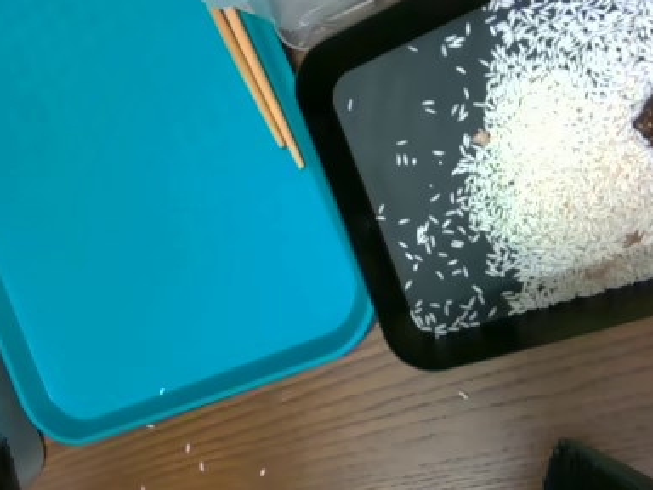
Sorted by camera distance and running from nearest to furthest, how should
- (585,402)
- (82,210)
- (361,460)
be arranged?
1. (585,402)
2. (361,460)
3. (82,210)

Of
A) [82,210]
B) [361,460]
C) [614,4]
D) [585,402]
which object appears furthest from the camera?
[82,210]

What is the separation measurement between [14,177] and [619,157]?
406 mm

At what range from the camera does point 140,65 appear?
37.0cm

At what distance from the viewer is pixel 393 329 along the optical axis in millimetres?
327

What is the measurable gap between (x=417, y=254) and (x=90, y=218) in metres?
0.236

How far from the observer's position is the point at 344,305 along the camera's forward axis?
34.6 cm

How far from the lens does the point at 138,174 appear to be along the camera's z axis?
1.241ft

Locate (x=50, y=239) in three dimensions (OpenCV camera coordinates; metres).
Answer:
(-0.212, -0.005, 0.405)

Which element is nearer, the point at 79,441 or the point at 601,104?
the point at 601,104

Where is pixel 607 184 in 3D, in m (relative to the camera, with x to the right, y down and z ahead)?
(0.144, -0.031, 0.299)

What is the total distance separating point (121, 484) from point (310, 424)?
0.565 ft

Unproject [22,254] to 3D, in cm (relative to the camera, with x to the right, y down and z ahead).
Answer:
(-23.9, 0.7, 41.4)

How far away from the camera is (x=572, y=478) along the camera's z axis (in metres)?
0.089

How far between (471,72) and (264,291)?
0.589 feet

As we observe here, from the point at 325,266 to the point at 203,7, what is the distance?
0.184 metres

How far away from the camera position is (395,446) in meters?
0.348

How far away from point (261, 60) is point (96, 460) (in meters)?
0.328

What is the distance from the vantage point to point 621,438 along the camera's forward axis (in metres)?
0.313

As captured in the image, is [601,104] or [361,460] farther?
[361,460]

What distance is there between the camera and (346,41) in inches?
12.34

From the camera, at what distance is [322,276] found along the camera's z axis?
1.143 feet

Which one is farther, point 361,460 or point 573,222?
point 361,460
